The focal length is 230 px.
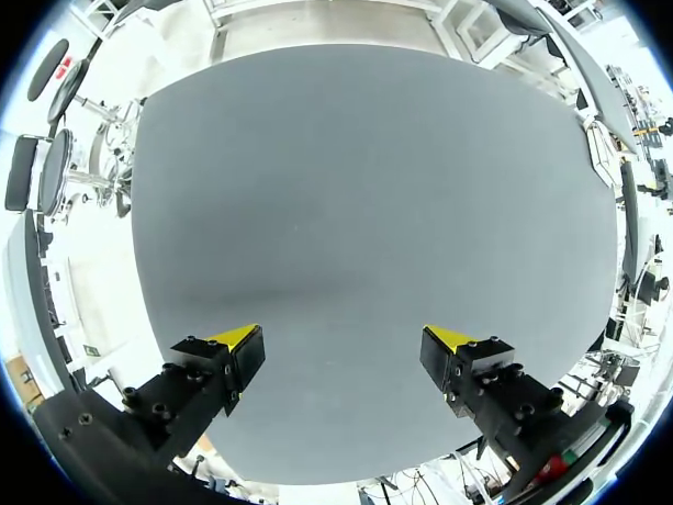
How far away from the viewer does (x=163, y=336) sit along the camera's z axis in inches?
9.02

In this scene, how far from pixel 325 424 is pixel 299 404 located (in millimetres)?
52

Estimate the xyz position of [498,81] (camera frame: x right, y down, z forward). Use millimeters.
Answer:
(280, -295, 243)

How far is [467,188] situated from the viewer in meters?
0.248

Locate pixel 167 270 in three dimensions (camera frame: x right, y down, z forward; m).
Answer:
(-0.203, 0.022, 0.225)

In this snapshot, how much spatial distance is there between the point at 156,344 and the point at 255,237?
215mm

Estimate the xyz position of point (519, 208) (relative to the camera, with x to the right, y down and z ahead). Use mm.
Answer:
(267, -64, 258)

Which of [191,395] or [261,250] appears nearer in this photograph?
[191,395]

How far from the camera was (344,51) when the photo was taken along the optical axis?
8.77 inches

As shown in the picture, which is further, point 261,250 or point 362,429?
point 362,429

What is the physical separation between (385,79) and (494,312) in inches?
13.58

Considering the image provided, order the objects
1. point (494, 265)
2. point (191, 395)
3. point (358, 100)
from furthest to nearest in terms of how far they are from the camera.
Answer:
point (494, 265) → point (358, 100) → point (191, 395)

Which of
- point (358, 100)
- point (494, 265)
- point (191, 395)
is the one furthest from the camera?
point (494, 265)

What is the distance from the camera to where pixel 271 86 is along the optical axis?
0.220 m

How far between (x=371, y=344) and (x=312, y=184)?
0.188 metres

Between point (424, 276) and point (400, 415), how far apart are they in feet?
0.679

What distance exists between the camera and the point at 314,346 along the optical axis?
0.245m

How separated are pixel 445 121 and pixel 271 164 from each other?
0.726 ft

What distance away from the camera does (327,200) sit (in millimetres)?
236

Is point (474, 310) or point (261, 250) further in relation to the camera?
point (474, 310)

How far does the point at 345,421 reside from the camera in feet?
0.843

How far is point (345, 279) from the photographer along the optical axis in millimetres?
243

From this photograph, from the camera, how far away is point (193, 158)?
21.9 cm
